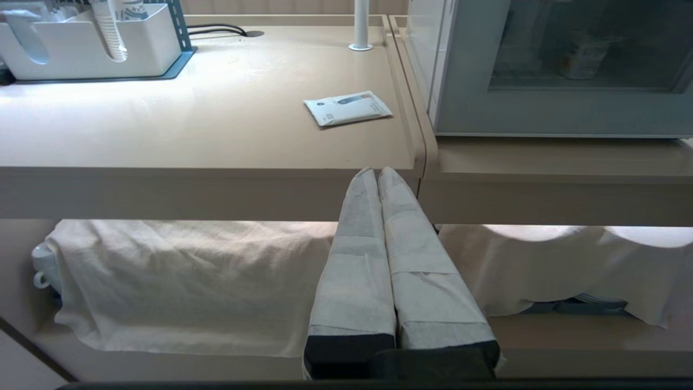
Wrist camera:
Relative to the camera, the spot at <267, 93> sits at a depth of 24.9 inches.
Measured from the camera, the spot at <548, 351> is 31.5 inches away.
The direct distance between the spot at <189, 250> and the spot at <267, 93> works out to 15.2 inches.
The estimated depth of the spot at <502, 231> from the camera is 28.3 inches.
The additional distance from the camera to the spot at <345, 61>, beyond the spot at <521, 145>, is 10.1 inches.
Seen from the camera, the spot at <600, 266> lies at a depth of 28.9 inches.
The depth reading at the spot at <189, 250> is 30.3 inches.
